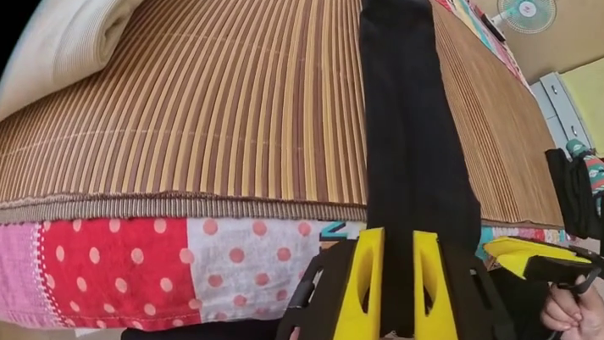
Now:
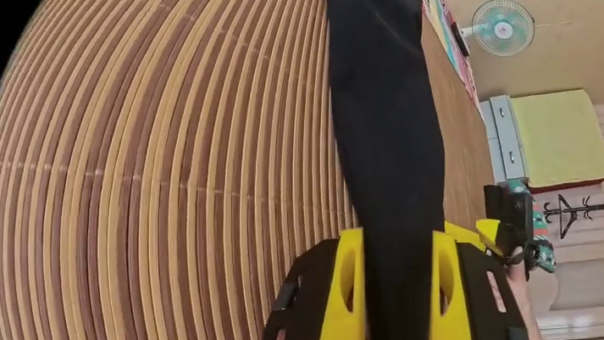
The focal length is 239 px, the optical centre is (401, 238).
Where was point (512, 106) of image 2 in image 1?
[563, 81]
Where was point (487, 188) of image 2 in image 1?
[548, 157]
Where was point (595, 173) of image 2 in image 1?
out of view
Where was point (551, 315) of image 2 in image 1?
out of view
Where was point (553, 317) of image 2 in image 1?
out of view
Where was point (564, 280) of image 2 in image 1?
out of view
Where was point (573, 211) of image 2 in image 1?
out of view
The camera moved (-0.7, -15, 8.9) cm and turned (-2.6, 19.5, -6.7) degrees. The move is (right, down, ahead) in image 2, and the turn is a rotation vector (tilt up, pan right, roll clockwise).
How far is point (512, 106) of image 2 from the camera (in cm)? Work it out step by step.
Match in image 1: (563, 81)
Lens distortion: too large to triangulate
Depth ≈ 209.9 cm
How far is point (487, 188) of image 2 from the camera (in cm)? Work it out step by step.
Match in image 1: (548, 157)
Lens distortion: too large to triangulate
Depth ≈ 101.7 cm
